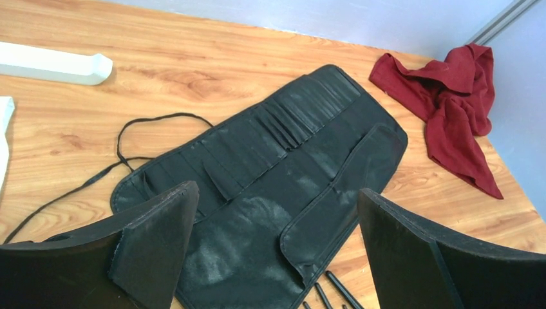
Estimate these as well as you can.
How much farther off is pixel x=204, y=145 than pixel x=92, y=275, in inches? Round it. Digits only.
11
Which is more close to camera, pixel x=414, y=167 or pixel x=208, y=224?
pixel x=208, y=224
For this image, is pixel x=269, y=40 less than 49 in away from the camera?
Yes.
